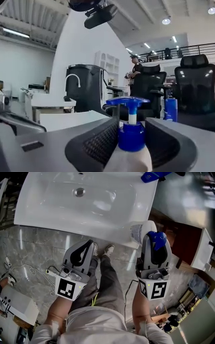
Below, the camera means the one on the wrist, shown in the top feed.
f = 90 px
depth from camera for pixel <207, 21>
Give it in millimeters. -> 2447 mm, roughly.
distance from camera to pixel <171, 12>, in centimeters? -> The camera is 378.3 cm from pixel <171, 12>.
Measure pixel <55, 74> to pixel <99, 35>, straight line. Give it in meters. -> ~2.261 m
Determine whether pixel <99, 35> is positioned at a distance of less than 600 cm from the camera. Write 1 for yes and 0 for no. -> 1
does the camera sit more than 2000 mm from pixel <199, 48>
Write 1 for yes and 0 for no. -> 1
